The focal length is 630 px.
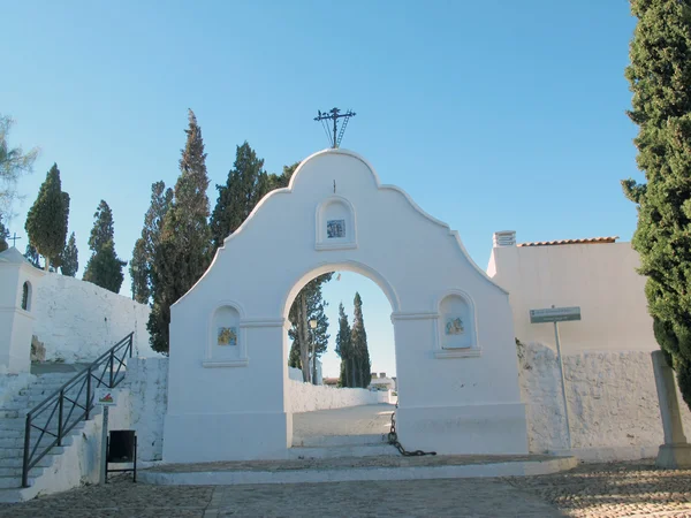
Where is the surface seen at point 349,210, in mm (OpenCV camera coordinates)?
(85, -1035, 13250)

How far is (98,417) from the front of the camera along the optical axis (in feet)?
37.9

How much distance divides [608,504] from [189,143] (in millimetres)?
15499

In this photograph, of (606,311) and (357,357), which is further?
(357,357)

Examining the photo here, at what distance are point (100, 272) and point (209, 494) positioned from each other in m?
22.2

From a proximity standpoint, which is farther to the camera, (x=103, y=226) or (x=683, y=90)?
(x=103, y=226)

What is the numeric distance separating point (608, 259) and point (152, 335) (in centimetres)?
1217

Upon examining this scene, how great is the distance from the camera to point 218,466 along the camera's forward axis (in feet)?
36.3

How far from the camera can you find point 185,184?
18.1 m

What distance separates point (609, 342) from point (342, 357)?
2872cm

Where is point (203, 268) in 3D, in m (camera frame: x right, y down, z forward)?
(-3.84, 0.26, 16.92)

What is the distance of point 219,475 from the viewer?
402 inches

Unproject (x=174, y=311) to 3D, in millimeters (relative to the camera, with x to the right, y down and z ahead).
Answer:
(-3554, 1089, 13023)

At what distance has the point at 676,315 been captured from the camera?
977 cm

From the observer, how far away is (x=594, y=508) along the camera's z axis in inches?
294

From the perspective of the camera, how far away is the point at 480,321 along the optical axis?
12633mm

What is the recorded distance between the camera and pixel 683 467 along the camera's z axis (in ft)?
33.0

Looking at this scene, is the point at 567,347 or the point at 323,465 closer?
the point at 323,465

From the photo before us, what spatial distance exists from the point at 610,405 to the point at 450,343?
3.47m

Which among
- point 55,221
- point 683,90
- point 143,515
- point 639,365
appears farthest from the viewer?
point 55,221

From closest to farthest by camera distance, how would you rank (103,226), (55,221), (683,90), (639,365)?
1. (683,90)
2. (639,365)
3. (55,221)
4. (103,226)

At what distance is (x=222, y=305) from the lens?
12.9m

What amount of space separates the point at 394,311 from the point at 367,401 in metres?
22.2
